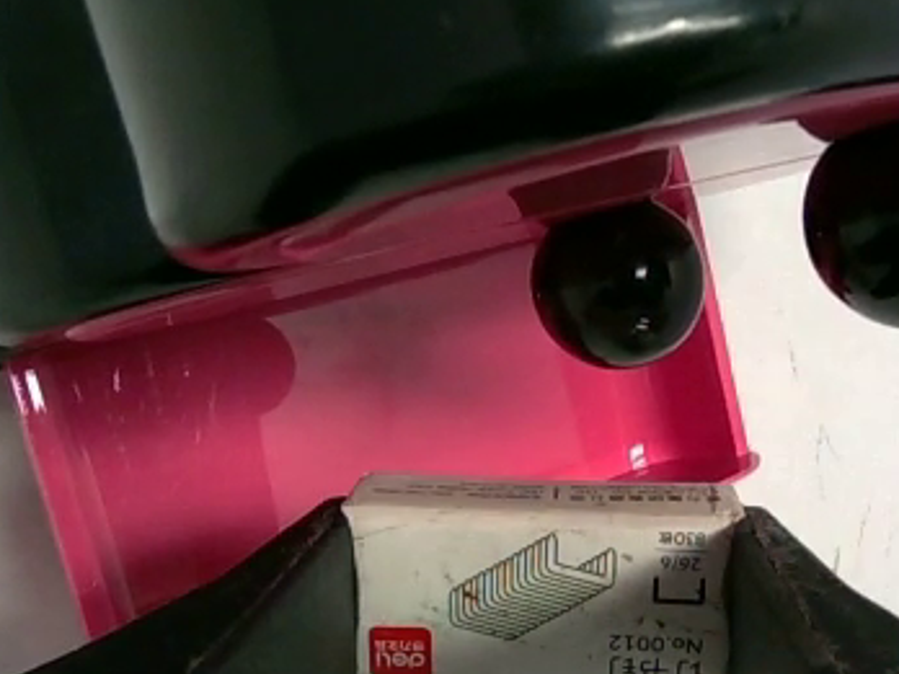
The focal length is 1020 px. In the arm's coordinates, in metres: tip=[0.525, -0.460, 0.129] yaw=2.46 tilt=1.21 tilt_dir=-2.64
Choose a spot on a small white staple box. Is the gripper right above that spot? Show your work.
Small white staple box: at (507, 595)
Spot straight below the gripper: (546, 526)
Gap right in the picture: about -0.014 m
Gap up in the picture: about -0.009 m
Picture right, in the arm's axes = (cos(yaw), sin(yaw)) = (cos(2.46), sin(2.46)) = (-0.777, 0.630)
Picture up, in the arm's axes = (-sin(yaw), cos(yaw)) = (-0.630, -0.777)
Move = gap right * picture right + gap up * picture up = -0.014 * (-0.777, 0.630) + (-0.009) * (-0.630, -0.777) = (0.017, -0.002) m
New position = tip + move = (0.525, -0.460) + (0.017, -0.002) = (0.542, -0.462) m
Distance to move = sqrt(0.017^2 + (-0.002)^2) = 0.017 m
Lined up (within 0.02 m)? 0.017 < 0.02, so yes
